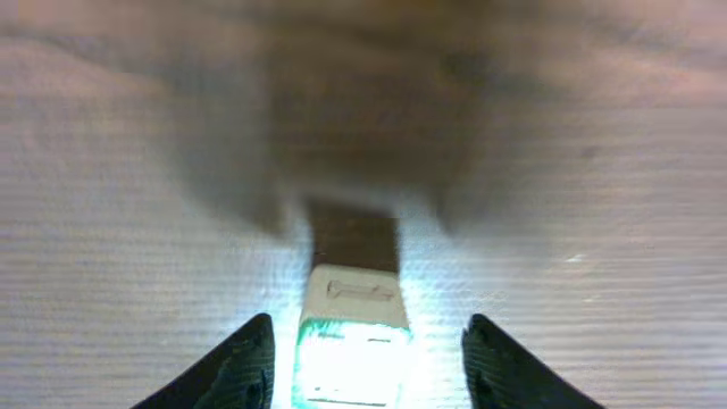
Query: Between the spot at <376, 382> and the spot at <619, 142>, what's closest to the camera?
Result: the spot at <376, 382>
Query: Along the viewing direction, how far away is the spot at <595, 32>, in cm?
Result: roughly 10.5 centimeters
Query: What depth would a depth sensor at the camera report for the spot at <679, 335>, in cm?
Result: roughly 13.5 centimeters
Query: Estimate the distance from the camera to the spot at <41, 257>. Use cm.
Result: roughly 11.8 centimeters
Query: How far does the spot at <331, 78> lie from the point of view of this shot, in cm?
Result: roughly 10.6 centimeters
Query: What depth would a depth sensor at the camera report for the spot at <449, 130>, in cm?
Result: roughly 11.1 centimeters
